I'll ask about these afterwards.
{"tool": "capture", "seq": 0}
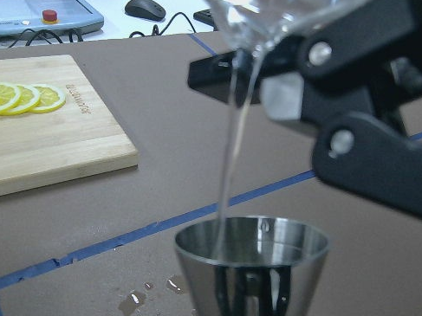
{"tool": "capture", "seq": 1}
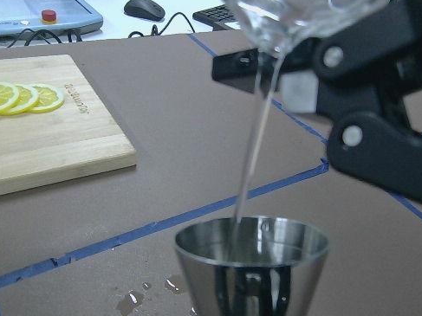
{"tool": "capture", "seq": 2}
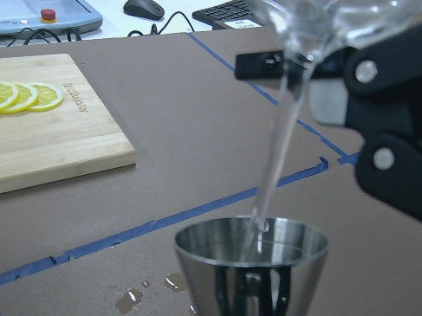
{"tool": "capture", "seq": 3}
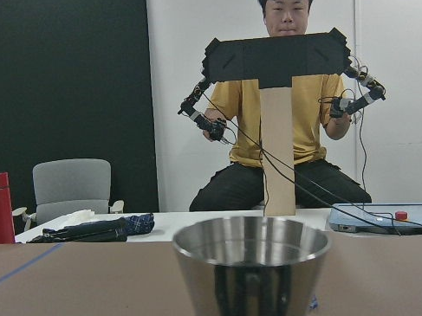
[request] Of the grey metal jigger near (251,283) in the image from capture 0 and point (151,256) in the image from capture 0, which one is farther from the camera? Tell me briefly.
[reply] Probably point (151,256) in the image from capture 0.
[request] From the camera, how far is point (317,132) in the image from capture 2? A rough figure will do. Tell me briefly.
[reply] It's roughly 0.53 meters from the lens.
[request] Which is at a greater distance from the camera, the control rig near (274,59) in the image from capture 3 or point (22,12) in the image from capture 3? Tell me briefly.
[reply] My answer is point (22,12) in the image from capture 3.
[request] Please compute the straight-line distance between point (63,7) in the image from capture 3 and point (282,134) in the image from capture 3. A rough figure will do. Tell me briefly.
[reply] approx 1.86 meters
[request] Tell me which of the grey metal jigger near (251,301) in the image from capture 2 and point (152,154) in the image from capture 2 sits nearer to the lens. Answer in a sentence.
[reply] The grey metal jigger near (251,301) in the image from capture 2 is closer to the camera.
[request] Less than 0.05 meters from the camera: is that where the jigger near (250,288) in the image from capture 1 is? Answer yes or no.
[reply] no
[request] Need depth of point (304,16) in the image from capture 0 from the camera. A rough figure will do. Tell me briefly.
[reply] Around 0.10 meters.
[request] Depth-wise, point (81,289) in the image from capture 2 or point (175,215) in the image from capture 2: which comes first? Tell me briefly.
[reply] Looks like point (81,289) in the image from capture 2.
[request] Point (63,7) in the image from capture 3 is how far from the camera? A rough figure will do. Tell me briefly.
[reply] Depth: 2.47 meters.
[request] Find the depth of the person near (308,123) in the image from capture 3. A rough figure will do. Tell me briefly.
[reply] Roughly 1.62 meters.
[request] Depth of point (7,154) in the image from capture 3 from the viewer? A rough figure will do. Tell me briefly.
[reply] I'd estimate 2.54 meters.
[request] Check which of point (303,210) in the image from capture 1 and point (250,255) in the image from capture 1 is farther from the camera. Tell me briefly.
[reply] Farther: point (303,210) in the image from capture 1
